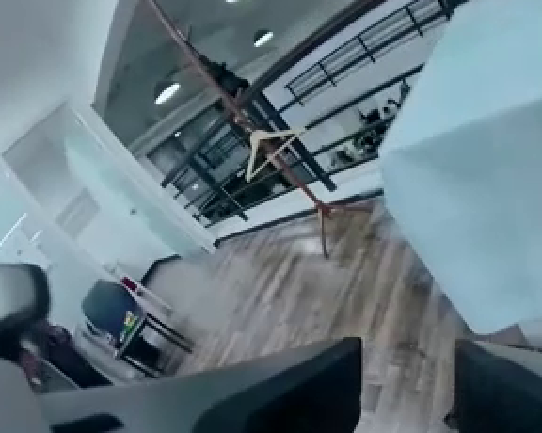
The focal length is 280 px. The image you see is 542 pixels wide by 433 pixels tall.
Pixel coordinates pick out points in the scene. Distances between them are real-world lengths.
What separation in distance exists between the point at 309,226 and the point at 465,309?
1.813 meters

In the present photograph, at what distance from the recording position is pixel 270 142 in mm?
1561

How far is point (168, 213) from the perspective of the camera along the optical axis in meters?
3.488

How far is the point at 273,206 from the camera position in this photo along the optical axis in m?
2.797

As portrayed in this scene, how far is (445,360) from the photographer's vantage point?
2.357 ft

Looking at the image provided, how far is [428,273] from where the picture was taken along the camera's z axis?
3.264ft

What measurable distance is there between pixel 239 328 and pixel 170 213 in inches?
77.99

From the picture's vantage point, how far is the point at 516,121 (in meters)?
0.141

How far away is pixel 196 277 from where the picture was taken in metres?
3.434

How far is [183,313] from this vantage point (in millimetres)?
2970

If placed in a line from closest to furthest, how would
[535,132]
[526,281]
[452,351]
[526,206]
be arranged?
[535,132] → [526,206] → [526,281] → [452,351]

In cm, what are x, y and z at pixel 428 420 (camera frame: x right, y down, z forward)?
(38.6, 60.9, 64.5)

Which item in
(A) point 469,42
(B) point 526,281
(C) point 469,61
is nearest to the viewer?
(B) point 526,281

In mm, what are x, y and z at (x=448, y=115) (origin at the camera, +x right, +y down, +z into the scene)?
(145, -89, 202)

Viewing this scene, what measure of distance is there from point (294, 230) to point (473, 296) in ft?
6.575

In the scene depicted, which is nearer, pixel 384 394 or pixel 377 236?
pixel 384 394

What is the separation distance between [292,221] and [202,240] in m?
1.565

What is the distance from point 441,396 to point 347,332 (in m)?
0.518

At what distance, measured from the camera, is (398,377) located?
82.1 cm

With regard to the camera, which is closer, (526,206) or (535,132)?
(535,132)

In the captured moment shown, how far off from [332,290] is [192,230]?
8.165 feet

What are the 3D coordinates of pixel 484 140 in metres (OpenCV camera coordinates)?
(0.153, -0.059, 0.166)

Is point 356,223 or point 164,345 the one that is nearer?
point 356,223
